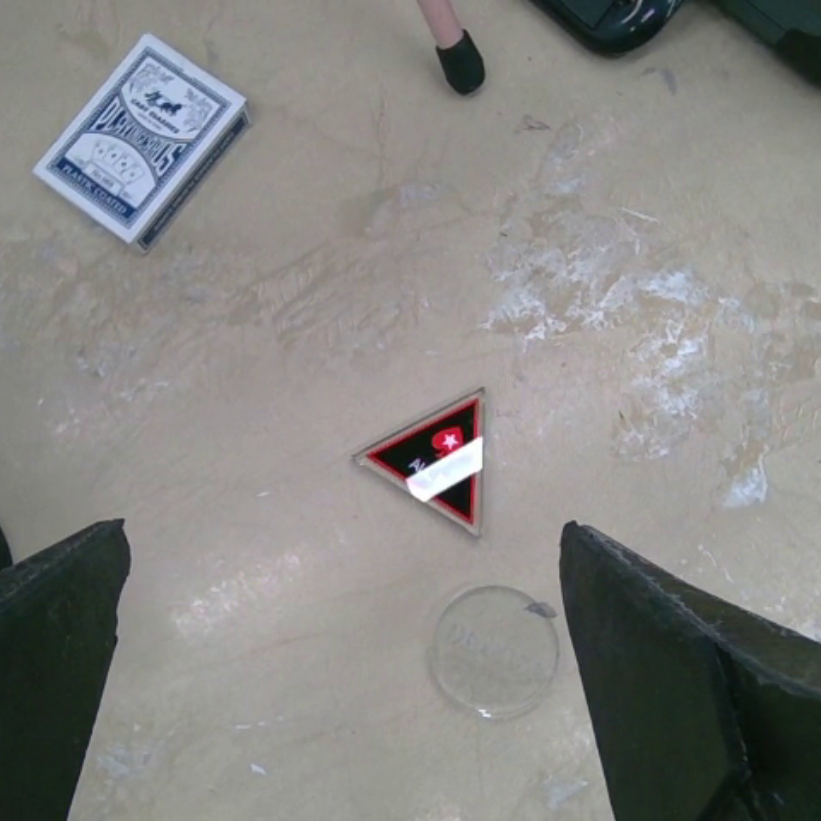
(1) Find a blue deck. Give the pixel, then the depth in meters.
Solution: column 142, row 137, 0.358m
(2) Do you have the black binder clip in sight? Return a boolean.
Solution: false
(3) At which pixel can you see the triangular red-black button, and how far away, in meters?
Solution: column 433, row 462, 0.341m
